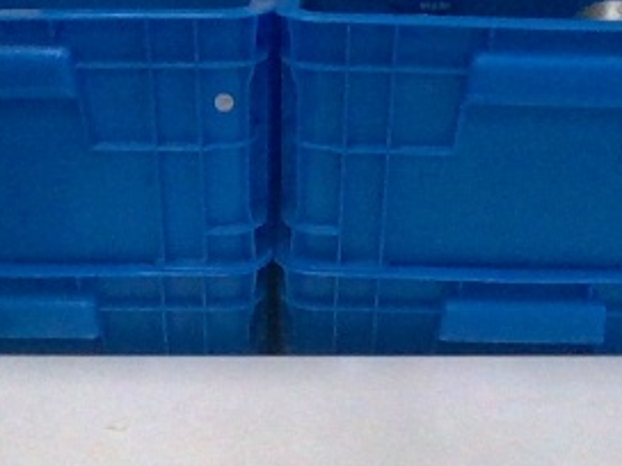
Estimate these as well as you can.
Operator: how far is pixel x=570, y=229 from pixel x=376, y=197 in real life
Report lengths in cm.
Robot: 12.0 centimeters
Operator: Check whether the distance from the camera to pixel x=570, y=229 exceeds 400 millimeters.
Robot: yes
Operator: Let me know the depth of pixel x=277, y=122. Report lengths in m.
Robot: 0.569 meters
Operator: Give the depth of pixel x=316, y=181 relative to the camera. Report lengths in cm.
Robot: 55.4 centimeters
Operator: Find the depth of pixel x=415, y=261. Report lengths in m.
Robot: 0.575 meters
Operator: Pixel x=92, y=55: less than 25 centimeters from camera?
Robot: no
